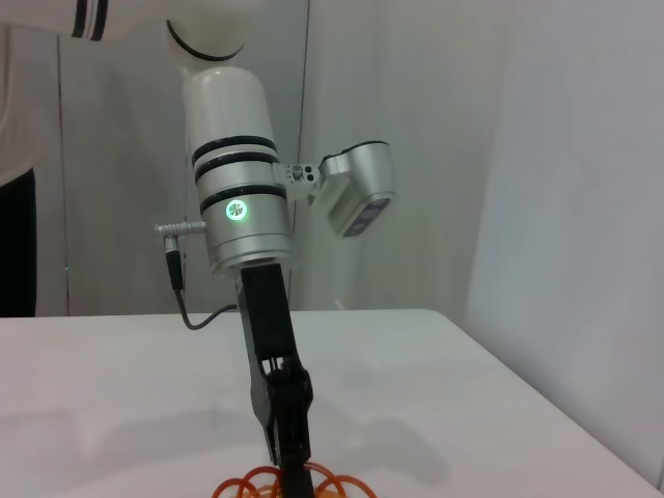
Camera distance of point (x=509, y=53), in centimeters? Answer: Depth: 83.7 centimeters.
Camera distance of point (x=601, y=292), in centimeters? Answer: Depth: 65.5 centimeters.
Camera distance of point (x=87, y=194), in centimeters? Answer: Depth: 187.8 centimeters.
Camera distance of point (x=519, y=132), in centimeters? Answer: Depth: 80.6 centimeters.
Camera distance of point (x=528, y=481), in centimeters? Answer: Depth: 53.8 centimeters.
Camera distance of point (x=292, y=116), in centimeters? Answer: Depth: 207.4 centimeters.
